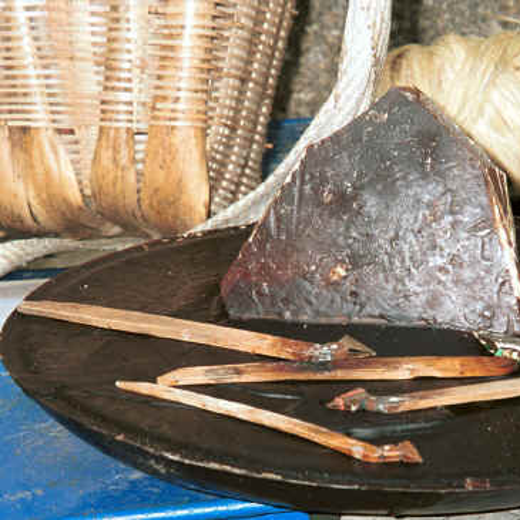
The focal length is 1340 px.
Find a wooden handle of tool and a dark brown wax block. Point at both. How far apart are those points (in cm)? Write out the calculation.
Wooden handle of tool: pixel (345, 371), depth ~ 51.7 cm
Dark brown wax block: pixel (386, 231), depth ~ 57.7 cm
Difference in the image plane ~ 5.7 cm
Depth difference = 57.7 - 51.7 = 6.0 cm
Straight-line distance = sqrt(difference in the image plane**2 + depth difference**2) = sqrt(5.7**2 + 6.0**2) = 8.3 cm
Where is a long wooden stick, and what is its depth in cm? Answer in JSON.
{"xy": [500, 389], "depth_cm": 50.2}
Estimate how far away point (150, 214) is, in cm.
79.7
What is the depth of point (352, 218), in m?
0.581
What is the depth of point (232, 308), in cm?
59.2
